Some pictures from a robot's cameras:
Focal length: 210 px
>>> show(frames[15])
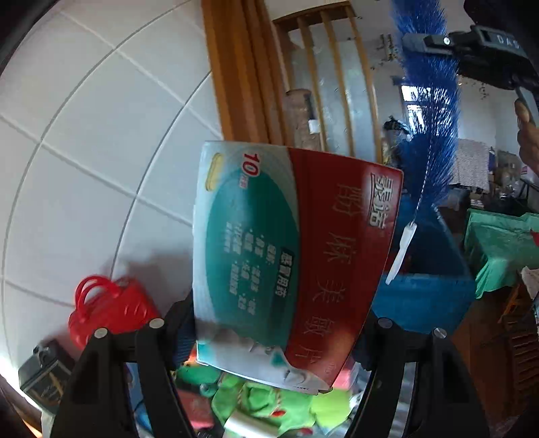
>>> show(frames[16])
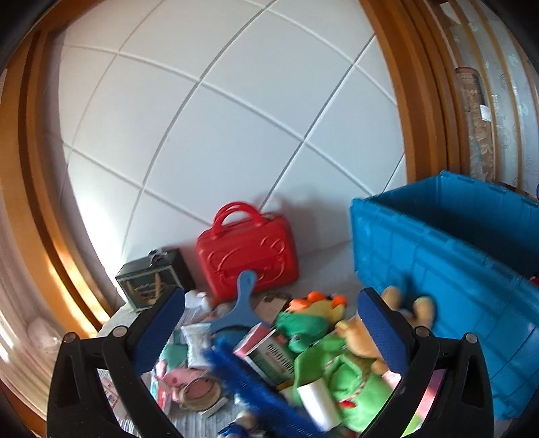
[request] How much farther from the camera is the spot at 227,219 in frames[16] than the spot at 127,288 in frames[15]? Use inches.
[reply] 8.2 inches
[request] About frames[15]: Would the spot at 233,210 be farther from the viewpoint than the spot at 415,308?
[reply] no
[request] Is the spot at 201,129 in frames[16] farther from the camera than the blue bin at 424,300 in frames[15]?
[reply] yes
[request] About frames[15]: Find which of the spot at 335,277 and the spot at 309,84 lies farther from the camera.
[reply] the spot at 309,84
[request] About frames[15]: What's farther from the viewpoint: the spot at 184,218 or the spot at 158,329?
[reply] the spot at 184,218
